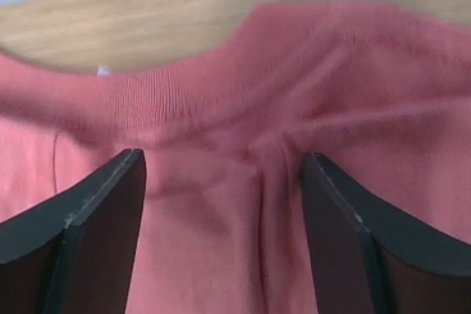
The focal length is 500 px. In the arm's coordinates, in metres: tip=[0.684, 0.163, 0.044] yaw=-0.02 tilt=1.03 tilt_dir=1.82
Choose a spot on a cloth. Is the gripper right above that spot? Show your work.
Cloth: pixel (451, 119)
Where the gripper would land: (230, 163)
Gap right in the image ≈ 0.064 m
Gap up in the image ≈ 0.013 m
Image right, in the arm's axes = (cos(yaw), sin(yaw)) = (cos(-0.02), sin(-0.02)) = (1.000, -0.020)
Image up, in the arm's axes = (-sin(yaw), cos(yaw)) = (0.020, 1.000)
Move = gap right * image right + gap up * image up = 0.064 * (1.000, -0.020) + 0.013 * (0.020, 1.000) = (0.064, 0.012) m
New position = tip + move = (0.684, 0.163) + (0.064, 0.012) = (0.748, 0.175) m
Distance to move = sqrt(0.064^2 + 0.012^2) = 0.065 m
Lined up (within 0.02 m)? 0.065 >= 0.02, so no
